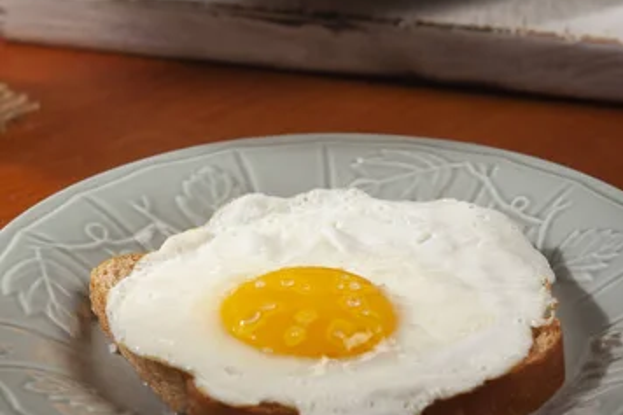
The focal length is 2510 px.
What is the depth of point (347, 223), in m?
0.68
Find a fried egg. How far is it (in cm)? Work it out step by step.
Location: (338, 309)
Edges: (107, 312), (552, 305)
Span in pixels = sqrt((552 - 107)^2 + (312 - 305)^2) = 445 px
Real span: about 11.3 cm
Depth = focal length * real span / span in pixels = 2510 * 11.3 / 445 = 63.7 cm
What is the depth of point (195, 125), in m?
0.81
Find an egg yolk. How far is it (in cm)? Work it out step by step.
Location: (308, 314)
Edges: (221, 310), (396, 317)
Span in pixels = sqrt((396 - 221)^2 + (317 - 310)^2) = 175 px
Real span: about 4.4 cm
Depth = focal length * real span / span in pixels = 2510 * 4.4 / 175 = 63.1 cm
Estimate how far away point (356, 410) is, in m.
0.61
